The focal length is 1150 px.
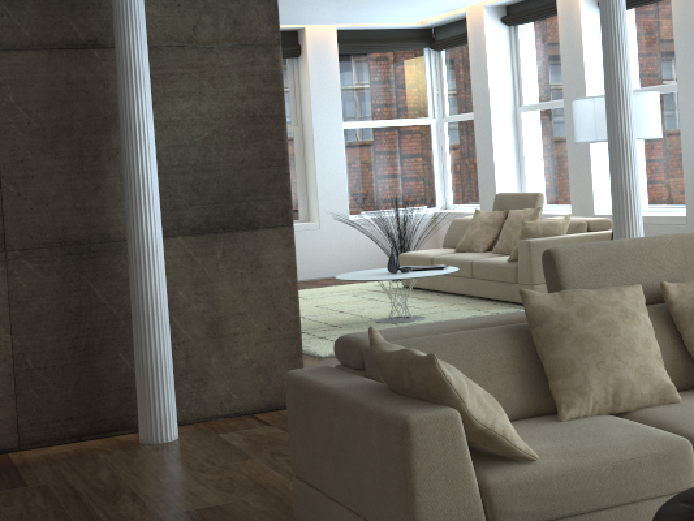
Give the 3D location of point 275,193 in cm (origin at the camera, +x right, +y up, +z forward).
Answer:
(-39, 37, 633)

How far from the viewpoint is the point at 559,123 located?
12.2 meters

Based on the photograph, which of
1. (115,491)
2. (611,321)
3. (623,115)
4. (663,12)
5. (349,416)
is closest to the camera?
(349,416)

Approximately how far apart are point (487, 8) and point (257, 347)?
7.51m

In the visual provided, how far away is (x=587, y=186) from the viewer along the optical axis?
37.0 ft

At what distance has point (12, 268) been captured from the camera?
19.1 feet

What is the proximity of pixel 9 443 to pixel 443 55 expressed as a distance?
9.76 metres

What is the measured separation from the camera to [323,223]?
13.8 meters

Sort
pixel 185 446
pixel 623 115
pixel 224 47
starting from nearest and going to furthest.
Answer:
1. pixel 185 446
2. pixel 224 47
3. pixel 623 115

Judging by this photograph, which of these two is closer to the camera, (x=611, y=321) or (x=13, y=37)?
(x=611, y=321)

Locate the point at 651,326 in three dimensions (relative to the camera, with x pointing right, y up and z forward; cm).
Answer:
(111, -24, 422)

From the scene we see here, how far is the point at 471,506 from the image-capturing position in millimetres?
3372

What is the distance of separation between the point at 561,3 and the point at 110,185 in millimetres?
6703

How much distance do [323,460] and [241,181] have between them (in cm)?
265

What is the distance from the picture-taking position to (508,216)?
10.9 m

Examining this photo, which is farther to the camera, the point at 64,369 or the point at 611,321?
the point at 64,369

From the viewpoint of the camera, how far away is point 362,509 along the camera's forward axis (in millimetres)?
3619

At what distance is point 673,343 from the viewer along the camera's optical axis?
434 centimetres

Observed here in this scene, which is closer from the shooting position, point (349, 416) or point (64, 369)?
point (349, 416)

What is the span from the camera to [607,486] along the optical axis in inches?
139

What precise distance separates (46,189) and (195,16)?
1212 millimetres

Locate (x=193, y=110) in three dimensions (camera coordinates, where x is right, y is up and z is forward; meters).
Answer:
(-0.82, 0.80, 6.13)

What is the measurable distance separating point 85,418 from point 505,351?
2.72 metres
